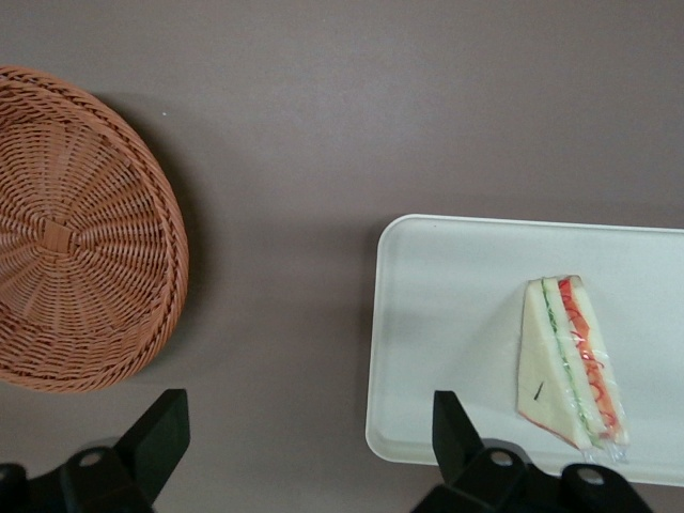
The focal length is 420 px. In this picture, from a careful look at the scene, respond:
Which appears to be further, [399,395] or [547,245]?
[399,395]

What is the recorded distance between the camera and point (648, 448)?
43.0cm

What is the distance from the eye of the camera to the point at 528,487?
0.098 m

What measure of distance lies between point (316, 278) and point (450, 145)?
17.7 cm

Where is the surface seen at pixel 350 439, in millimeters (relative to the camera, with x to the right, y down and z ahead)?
(6, 195, 454)

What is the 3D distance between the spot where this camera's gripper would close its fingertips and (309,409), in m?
0.306

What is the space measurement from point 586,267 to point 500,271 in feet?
0.261

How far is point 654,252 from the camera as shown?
0.382m

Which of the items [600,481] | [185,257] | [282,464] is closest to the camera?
[600,481]

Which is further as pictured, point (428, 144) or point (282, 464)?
point (282, 464)

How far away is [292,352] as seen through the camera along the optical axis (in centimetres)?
43.3

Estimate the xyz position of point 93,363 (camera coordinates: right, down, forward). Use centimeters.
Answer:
(-25.1, 10.2, 41.1)

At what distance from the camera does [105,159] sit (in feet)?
1.251

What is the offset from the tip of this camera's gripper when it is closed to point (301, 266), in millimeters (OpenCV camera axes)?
(-30, -48, 246)

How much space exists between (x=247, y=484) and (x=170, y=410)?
0.408m

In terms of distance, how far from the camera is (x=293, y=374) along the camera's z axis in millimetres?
439

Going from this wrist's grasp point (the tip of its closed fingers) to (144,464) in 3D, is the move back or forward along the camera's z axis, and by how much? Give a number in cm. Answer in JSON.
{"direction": "back", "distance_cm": 4.8}

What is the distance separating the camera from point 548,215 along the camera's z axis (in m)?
0.382

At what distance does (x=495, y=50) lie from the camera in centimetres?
35.2

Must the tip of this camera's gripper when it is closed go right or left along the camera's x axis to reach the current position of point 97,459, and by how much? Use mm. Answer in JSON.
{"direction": "left", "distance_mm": 50}

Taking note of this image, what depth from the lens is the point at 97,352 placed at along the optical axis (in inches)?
16.44

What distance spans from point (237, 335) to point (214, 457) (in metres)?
0.158

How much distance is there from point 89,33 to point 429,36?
30.2 centimetres

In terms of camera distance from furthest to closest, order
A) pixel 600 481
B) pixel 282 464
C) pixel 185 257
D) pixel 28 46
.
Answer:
pixel 282 464
pixel 28 46
pixel 185 257
pixel 600 481

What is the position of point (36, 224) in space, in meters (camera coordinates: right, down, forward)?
(-0.302, -0.036, 0.404)

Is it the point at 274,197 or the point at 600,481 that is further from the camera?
the point at 274,197
